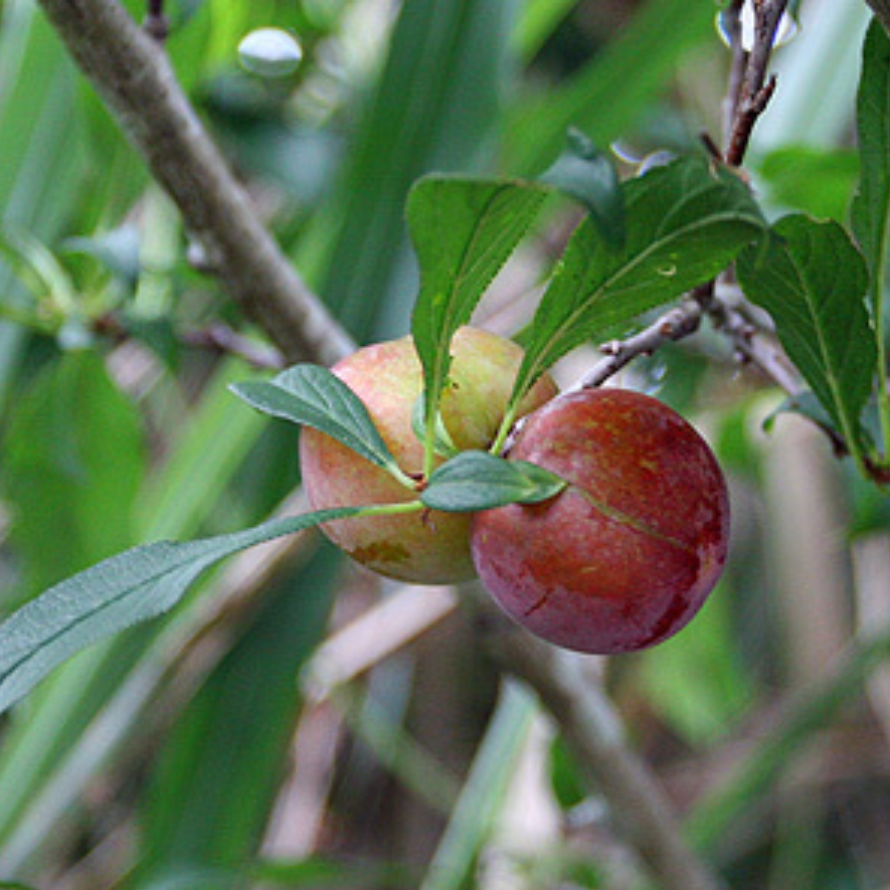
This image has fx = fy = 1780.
From the look of it, the green leaf at (95, 616) is 26 centimeters from the camera.
The nearer to the camera, of the plum at (607, 526) and the surface at (140, 67), is the plum at (607, 526).
In this image, the depth of the surface at (526, 538) is roughly 28 centimeters.
The camera depth at the surface at (632, 520) is 28 centimeters.
